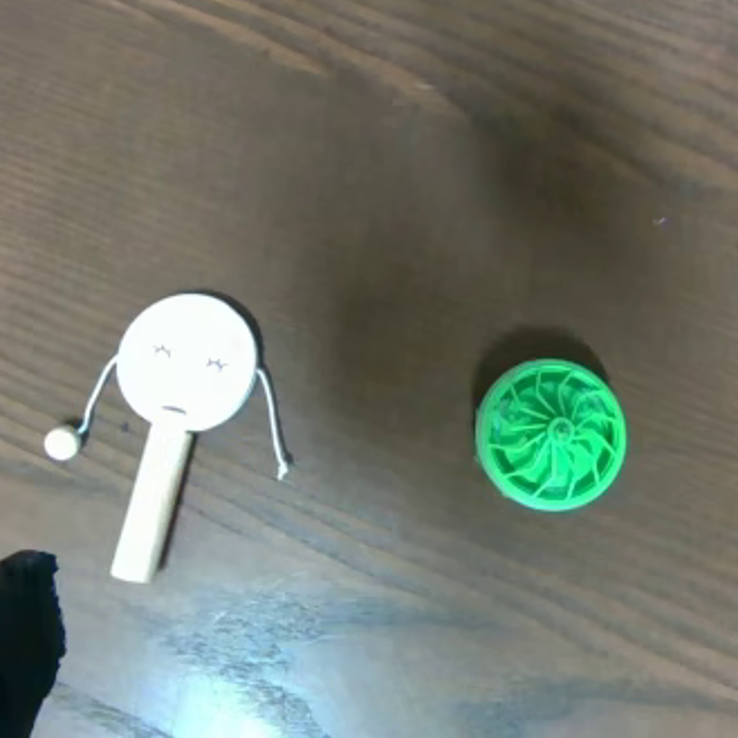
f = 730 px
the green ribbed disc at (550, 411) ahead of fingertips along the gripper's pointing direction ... 5.6 inches
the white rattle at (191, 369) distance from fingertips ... 7.3 inches
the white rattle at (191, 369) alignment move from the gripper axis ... left: 2.9 inches and down: 2.2 inches
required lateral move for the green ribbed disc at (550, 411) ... right
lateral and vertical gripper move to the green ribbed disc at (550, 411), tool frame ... right: 2.1 inches and down: 2.4 inches
